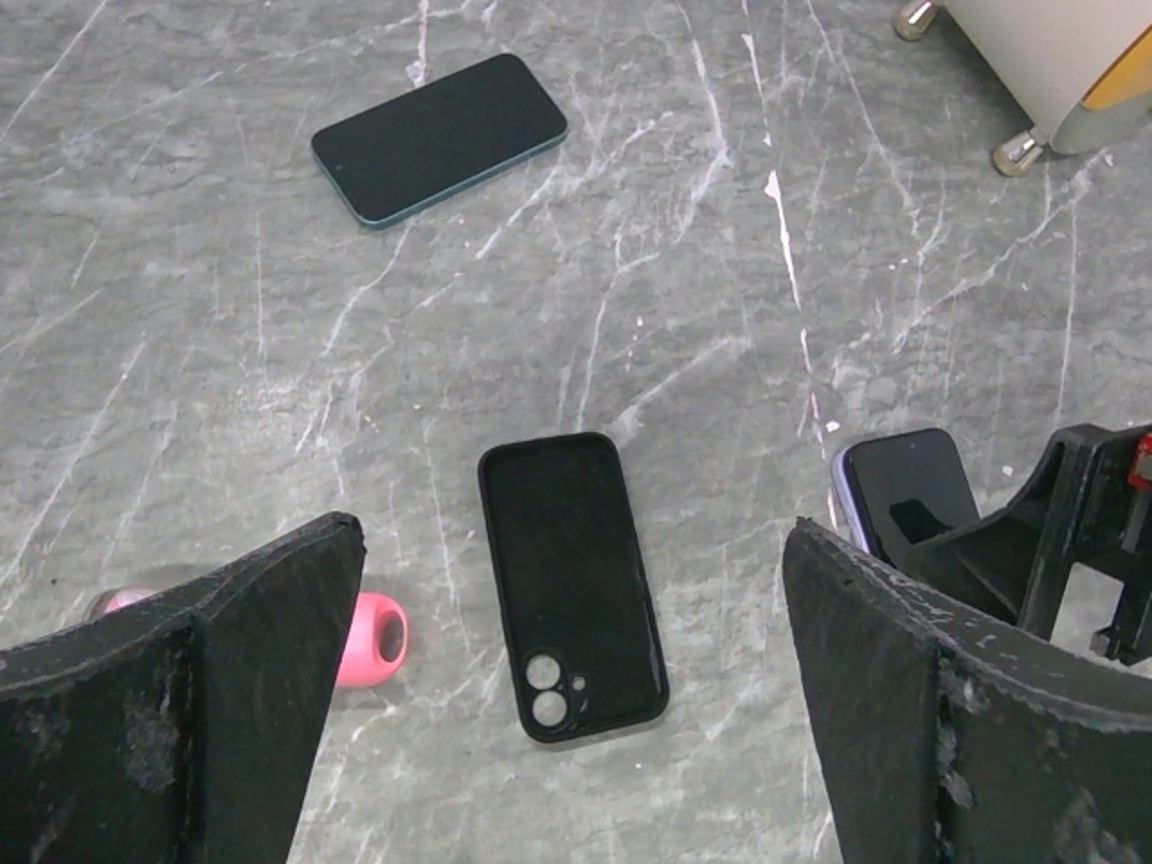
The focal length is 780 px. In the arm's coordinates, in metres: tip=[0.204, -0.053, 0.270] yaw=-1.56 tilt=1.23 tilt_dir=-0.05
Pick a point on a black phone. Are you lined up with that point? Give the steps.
Black phone: at (897, 476)
Going straight down, the gripper lands at: (502, 640)
Error right in the picture ≈ 0.214 m
Error up in the picture ≈ 0.094 m
Picture right, in the arm's axes = (cos(yaw), sin(yaw)) = (cos(-1.56), sin(-1.56)) = (0.011, -1.000)
Picture up, in the arm's axes = (-sin(yaw), cos(yaw)) = (1.000, 0.011)
Move = error right * picture right + error up * picture up = 0.214 * (0.011, -1.000) + 0.094 * (1.000, 0.011) = (0.096, -0.213) m
Goal = tip + move = (0.204, -0.053) + (0.096, -0.213) = (0.300, -0.266) m
Distance to move = sqrt(0.096^2 + (-0.213)^2) = 0.234 m
Lined up (within 0.02 m)? 0.234 >= 0.02, so no
